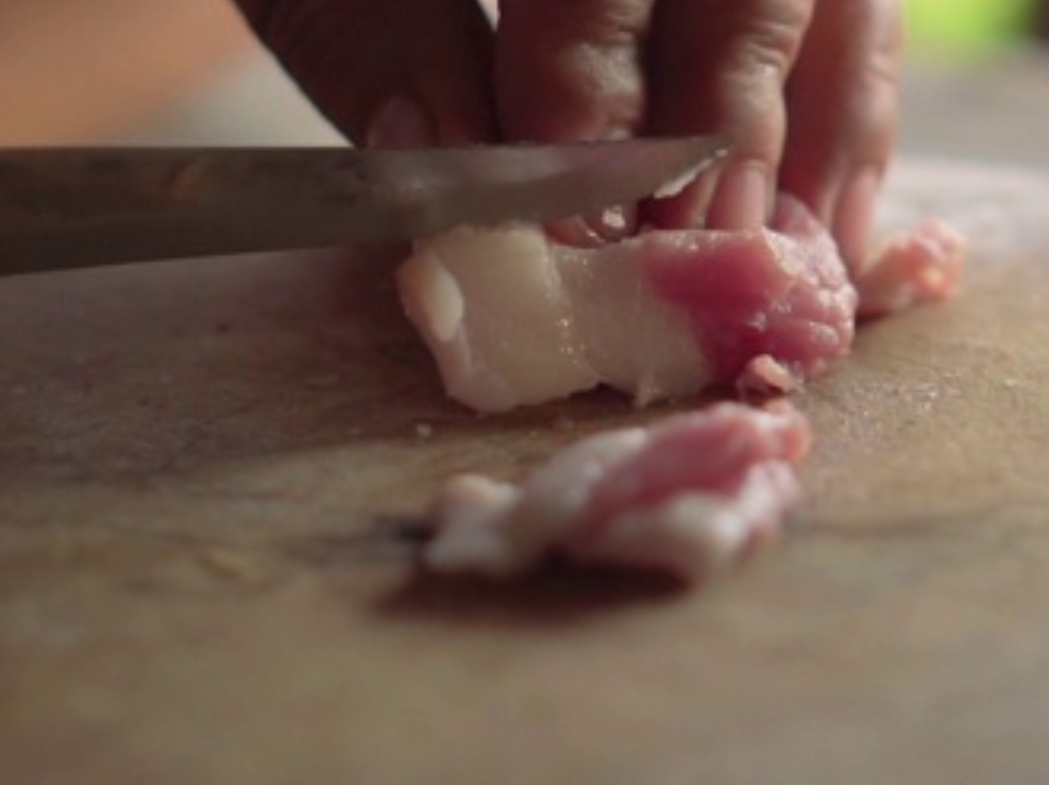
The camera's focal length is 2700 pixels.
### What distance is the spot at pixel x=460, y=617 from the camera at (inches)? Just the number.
10.0

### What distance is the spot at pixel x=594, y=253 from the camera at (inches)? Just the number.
11.8

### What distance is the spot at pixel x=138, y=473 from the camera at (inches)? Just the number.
11.1

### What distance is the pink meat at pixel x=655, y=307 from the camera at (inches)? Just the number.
11.8

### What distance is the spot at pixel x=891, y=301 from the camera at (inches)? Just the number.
12.9

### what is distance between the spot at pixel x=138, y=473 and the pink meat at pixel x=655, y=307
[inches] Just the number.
2.3

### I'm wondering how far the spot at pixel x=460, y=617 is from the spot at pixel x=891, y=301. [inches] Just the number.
3.5

